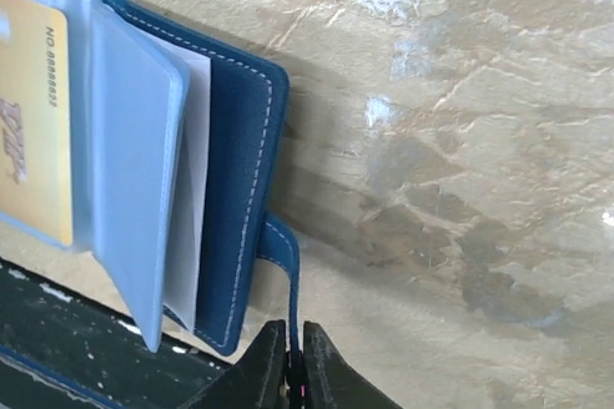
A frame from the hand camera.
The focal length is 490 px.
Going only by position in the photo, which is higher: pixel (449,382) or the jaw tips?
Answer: the jaw tips
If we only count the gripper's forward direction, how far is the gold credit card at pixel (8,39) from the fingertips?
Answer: 2.9 in
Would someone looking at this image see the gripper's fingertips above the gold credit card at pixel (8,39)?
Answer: no
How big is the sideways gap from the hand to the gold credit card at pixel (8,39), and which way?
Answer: 3.6 in to the left
